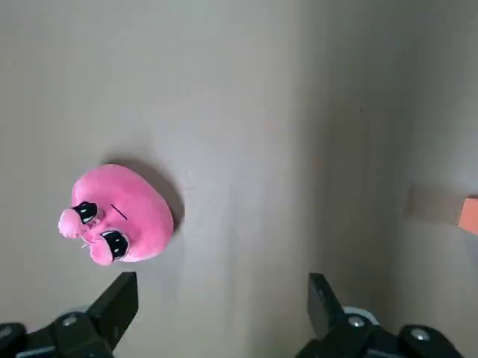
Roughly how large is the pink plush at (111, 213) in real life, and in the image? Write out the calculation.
Real size ≈ 19.5 cm
Opposite edges: (75, 184), (159, 252)
Apparent size = √((159 − 75)² + (252 − 184)²) = 108 px
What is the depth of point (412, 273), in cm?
59.9
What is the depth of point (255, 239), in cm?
60.0
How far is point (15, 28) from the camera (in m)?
0.546
